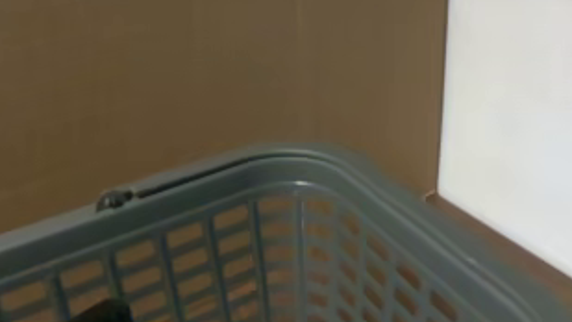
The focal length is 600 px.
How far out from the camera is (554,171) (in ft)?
2.224

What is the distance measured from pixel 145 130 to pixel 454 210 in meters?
0.459

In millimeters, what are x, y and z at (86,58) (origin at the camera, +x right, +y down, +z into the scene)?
(-167, -88, 532)

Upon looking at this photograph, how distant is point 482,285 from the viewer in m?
0.331

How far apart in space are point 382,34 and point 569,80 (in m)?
0.219

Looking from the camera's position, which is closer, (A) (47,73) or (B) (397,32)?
(A) (47,73)

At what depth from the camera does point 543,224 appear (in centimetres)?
71.9

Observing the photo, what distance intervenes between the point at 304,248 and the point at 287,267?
24 mm

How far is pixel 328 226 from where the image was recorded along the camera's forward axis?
1.530 feet

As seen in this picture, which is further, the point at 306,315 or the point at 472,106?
the point at 472,106

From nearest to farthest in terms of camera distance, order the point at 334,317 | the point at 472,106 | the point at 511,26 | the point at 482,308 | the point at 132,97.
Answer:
the point at 482,308, the point at 334,317, the point at 132,97, the point at 511,26, the point at 472,106

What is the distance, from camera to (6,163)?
1.764ft

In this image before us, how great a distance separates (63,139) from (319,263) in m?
0.249

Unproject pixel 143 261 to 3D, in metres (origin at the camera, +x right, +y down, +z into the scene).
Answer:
(-0.098, 0.070, 0.445)

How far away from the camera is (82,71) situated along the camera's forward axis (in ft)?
1.758

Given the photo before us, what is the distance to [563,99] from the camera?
63.5 centimetres

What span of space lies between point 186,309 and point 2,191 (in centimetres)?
19.7

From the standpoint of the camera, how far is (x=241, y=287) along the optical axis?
1.628 ft

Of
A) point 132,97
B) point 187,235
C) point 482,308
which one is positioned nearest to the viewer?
point 482,308

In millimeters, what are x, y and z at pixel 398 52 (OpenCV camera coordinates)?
(139, -133, 723)

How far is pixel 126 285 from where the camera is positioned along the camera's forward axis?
44.7 cm

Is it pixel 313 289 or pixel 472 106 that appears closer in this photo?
pixel 313 289

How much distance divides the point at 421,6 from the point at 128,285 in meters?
0.468
